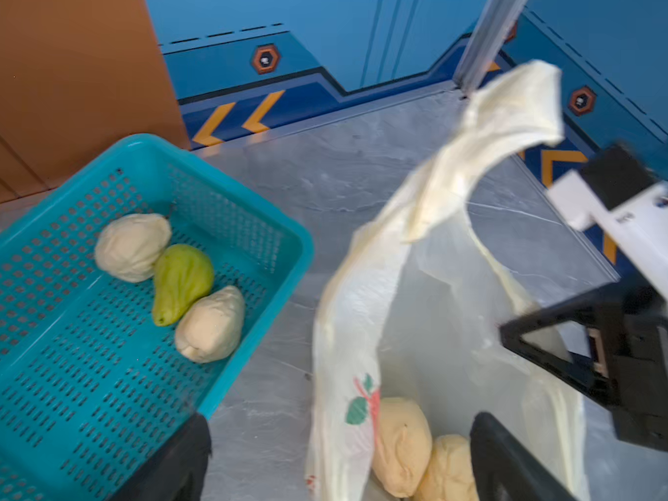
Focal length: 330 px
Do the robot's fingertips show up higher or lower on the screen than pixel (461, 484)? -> higher
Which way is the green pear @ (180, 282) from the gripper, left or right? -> left
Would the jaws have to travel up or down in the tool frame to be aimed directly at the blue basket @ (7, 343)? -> down
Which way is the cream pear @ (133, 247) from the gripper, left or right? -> left
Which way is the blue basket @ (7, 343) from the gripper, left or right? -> left
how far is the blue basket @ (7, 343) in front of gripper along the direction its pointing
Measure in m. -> 0.202 m
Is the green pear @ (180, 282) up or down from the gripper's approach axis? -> down
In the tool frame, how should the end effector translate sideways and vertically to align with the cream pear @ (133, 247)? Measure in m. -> left by 0.233 m; down by 0.082 m
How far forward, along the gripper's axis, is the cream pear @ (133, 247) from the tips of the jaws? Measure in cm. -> 26.8 cm
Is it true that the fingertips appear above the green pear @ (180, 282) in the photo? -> no
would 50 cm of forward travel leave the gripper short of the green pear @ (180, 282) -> no
